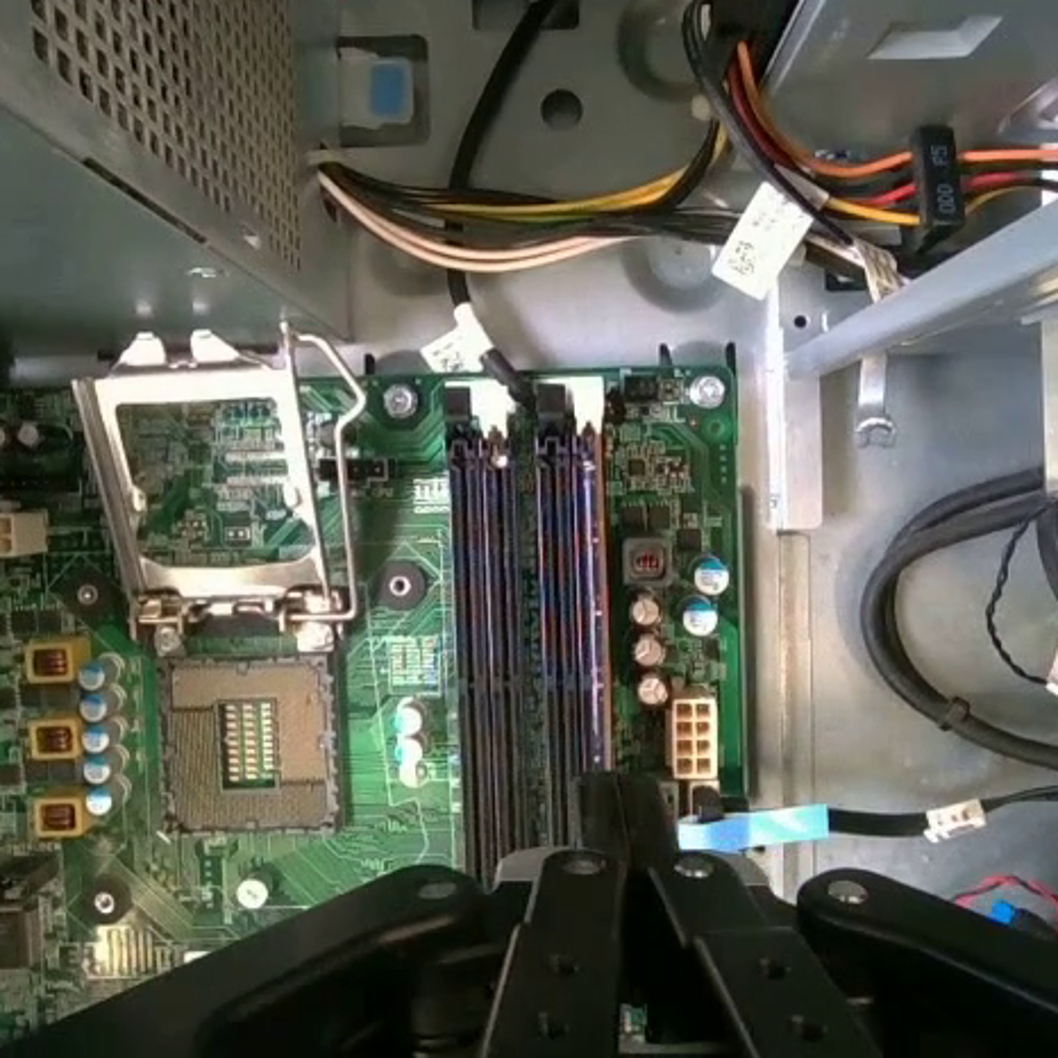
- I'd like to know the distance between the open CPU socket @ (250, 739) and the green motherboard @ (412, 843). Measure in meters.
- ~0.046 m
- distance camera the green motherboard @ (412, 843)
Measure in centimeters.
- ~21.7 cm
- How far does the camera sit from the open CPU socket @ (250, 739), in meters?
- ~0.214 m
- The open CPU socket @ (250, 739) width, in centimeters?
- ~4.0 cm
